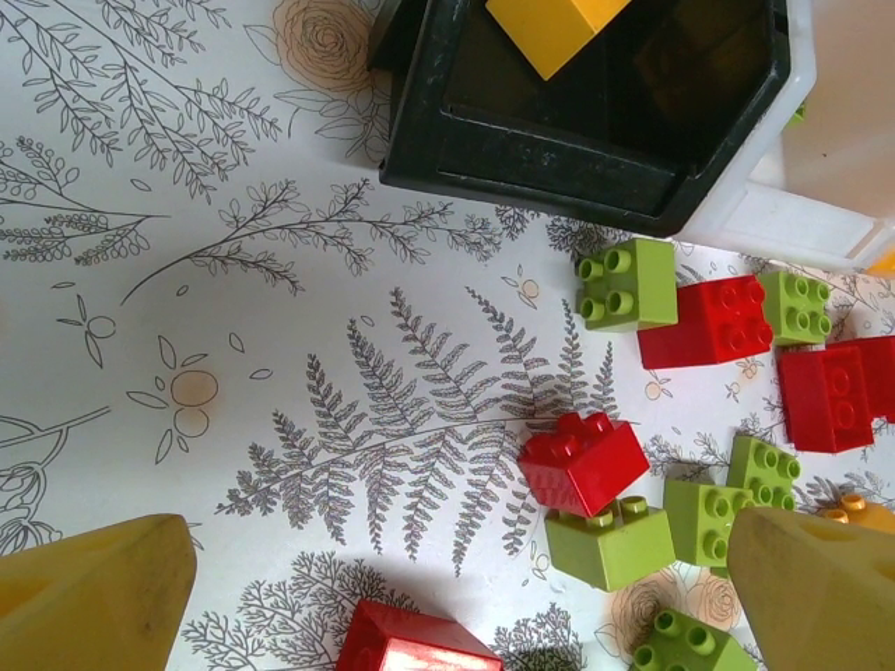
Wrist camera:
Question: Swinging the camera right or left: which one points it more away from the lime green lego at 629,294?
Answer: left

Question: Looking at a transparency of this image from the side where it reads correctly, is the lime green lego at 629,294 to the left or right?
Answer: right

